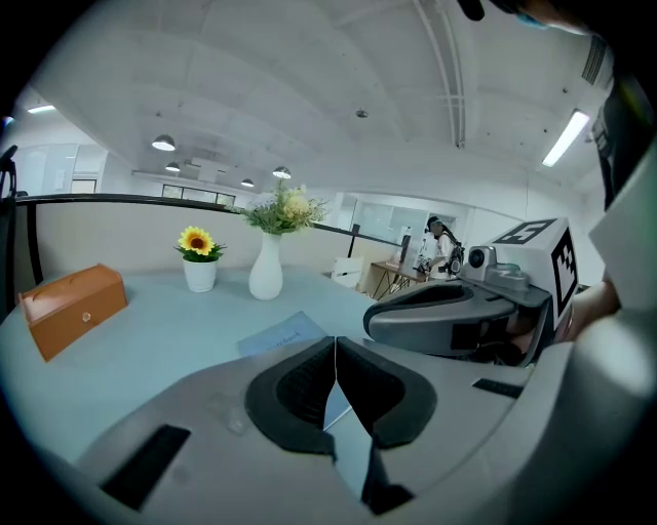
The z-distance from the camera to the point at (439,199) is two hundred sixty-five centimetres.
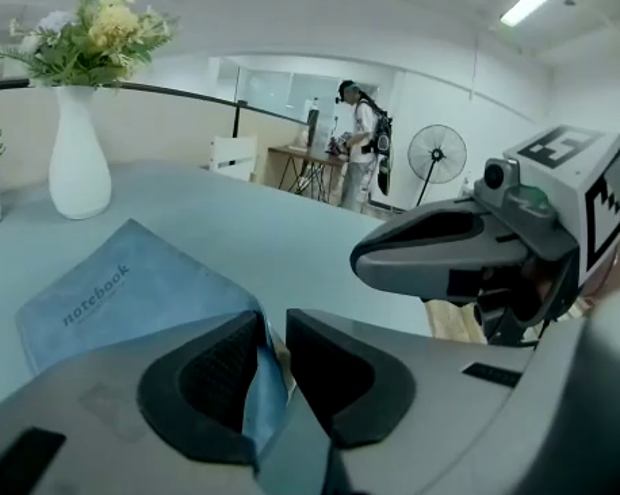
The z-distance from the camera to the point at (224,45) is two hundred thirty centimetres.
